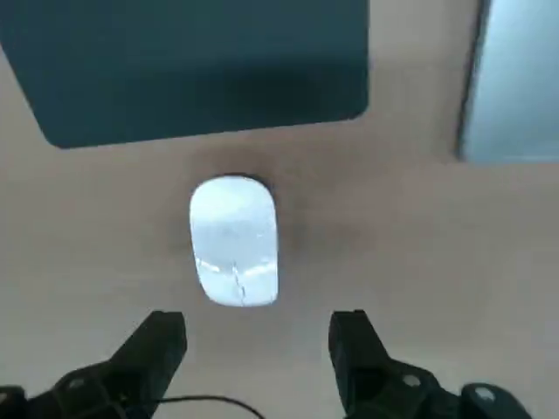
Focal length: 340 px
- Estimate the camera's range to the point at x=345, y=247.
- 24.4 centimetres or so.
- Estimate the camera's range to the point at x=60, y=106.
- 20.4 centimetres or so.
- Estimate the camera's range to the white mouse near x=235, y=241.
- 22.1 centimetres or so.
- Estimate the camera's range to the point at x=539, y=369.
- 29.8 centimetres or so.
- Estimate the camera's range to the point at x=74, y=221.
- 24.5 centimetres or so.
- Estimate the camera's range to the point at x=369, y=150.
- 20.9 centimetres or so.
